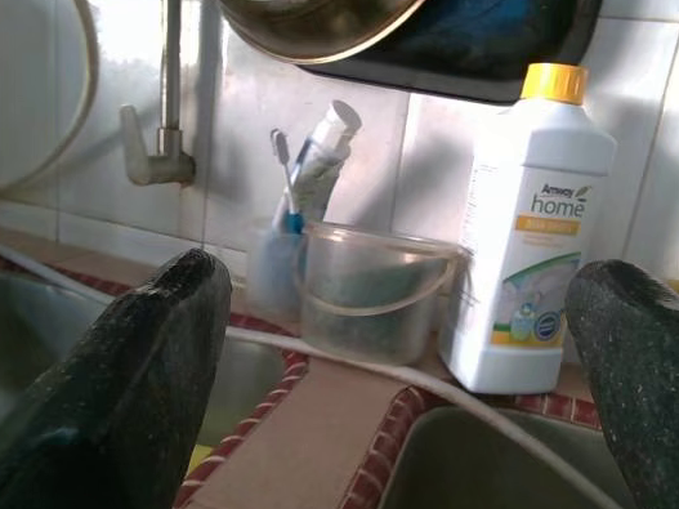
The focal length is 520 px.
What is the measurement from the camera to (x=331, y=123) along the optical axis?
0.38 m

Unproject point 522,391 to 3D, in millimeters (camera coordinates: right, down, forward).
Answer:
(129, 96, 362)

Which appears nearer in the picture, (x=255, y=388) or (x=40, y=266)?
(x=255, y=388)

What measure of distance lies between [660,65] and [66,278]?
52.6cm

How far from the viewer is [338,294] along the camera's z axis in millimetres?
360

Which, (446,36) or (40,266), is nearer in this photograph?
(446,36)

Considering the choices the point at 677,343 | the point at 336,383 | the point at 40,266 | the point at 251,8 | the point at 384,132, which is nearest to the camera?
the point at 677,343

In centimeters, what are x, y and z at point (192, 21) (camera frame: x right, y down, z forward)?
(-13.7, -21.7, 48.3)

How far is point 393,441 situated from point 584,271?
234 millimetres

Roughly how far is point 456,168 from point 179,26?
0.906ft

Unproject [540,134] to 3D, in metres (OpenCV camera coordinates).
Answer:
(0.123, -0.074, 0.314)

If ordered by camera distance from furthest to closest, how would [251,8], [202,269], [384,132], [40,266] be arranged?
[40,266]
[384,132]
[251,8]
[202,269]

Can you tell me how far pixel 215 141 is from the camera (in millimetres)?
500

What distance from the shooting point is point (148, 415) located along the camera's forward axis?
64 millimetres

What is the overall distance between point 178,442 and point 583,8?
38.5 cm

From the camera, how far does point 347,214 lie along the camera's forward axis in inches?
18.51

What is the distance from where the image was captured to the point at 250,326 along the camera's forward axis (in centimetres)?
43.6

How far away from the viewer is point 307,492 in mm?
248

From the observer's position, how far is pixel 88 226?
0.57 meters

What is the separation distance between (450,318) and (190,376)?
0.32 metres

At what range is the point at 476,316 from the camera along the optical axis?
356 mm

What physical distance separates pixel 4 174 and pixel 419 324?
1.677 feet
